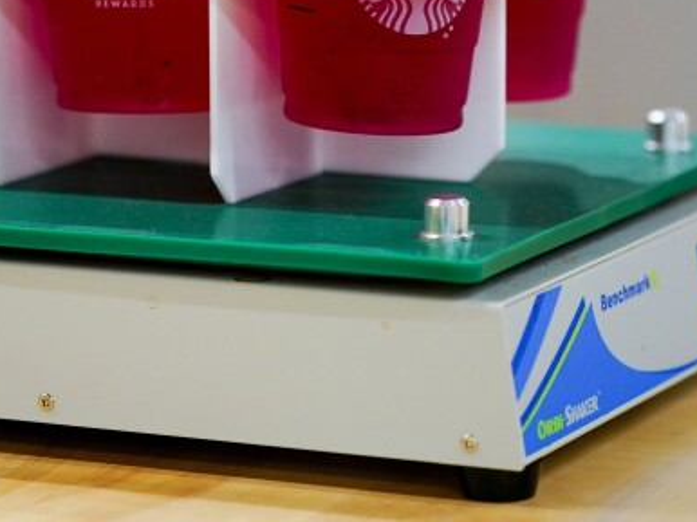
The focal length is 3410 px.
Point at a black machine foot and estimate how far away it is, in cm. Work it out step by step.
Position in the image: (501, 484)
Edge pixels: (463, 484), (537, 483)
Apparent size = sqrt((537 - 463)^2 + (484 - 483)^2) = 74 px
Actual size ≈ 2.6 cm
Depth = focal length * actual size / apparent size = 3410 * 2.6 / 74 = 119.8 cm
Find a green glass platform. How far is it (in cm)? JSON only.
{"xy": [194, 215], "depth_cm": 126.1}
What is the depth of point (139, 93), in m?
1.30
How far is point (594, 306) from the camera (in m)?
1.25
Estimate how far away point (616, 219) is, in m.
1.29
